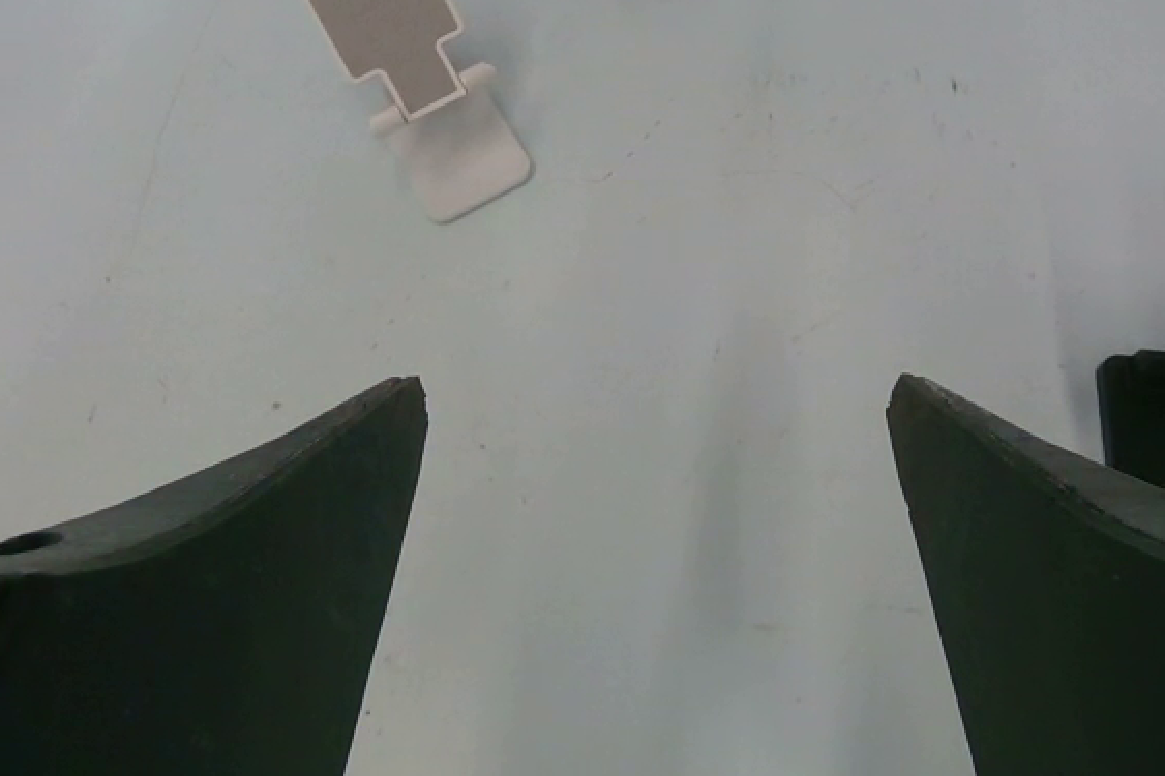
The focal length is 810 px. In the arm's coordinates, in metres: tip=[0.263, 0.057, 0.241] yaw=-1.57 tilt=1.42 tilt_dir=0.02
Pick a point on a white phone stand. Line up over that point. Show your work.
White phone stand: pixel (383, 7)
Going straight down, the gripper lands at: (729, 611)
Error right in the picture ≈ -0.153 m
Error up in the picture ≈ 0.272 m
Picture right, in the arm's axes = (cos(yaw), sin(yaw)) = (cos(-1.57), sin(-1.57)) = (0.001, -1.000)
Picture up, in the arm's axes = (-sin(yaw), cos(yaw)) = (1.000, 0.001)
Move = error right * picture right + error up * picture up = -0.153 * (0.001, -1.000) + 0.272 * (1.000, 0.001) = (0.272, 0.153) m
New position = tip + move = (0.263, 0.057) + (0.272, 0.153) = (0.535, 0.210) m
Distance to move = sqrt(0.272^2 + 0.153^2) = 0.312 m
Lined up already (within 0.02 m)? 0.312 >= 0.02, so no
